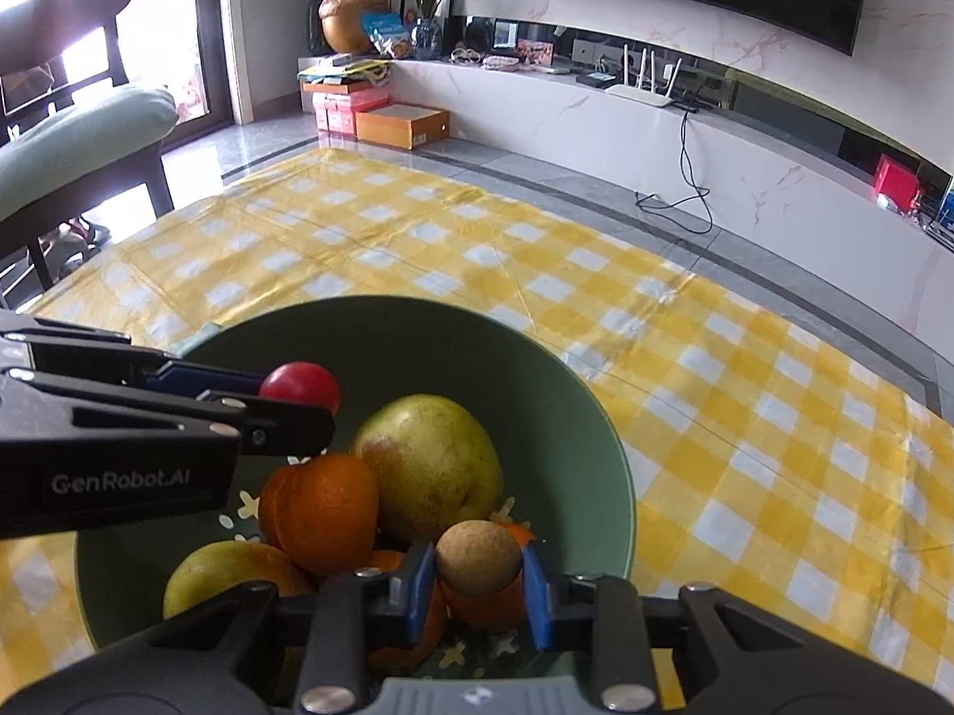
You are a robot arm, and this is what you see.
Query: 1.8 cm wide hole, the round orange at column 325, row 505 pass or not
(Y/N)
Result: N.
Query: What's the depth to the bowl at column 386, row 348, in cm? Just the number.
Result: 23.5
